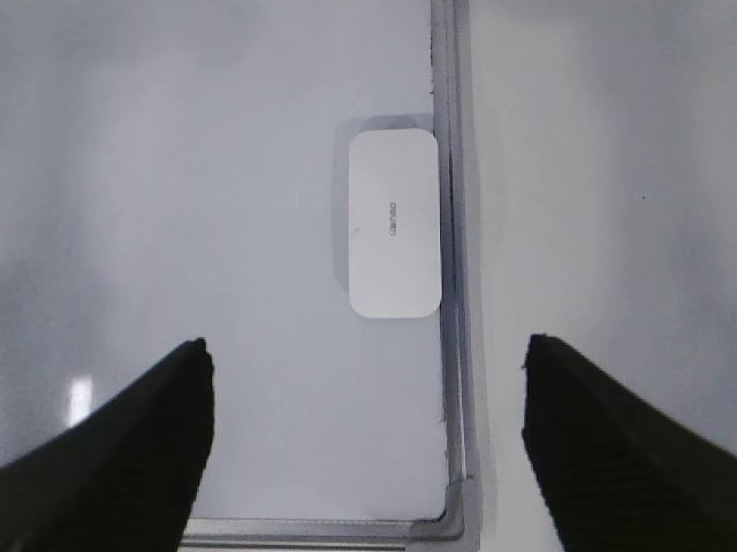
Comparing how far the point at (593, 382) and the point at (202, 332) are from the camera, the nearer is the point at (593, 382).
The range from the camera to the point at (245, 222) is 422 mm.
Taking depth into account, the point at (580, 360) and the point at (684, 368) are 327 mm apart.
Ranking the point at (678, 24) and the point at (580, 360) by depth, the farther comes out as the point at (678, 24).
